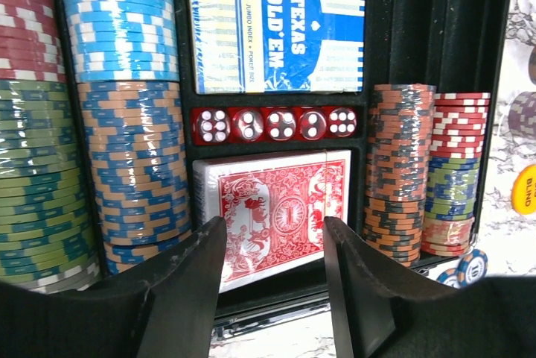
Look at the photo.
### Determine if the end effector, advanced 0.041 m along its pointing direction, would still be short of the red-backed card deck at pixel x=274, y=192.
No.

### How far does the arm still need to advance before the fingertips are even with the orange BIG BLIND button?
0.11 m.

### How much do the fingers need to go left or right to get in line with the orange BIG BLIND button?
Right 0.23 m.

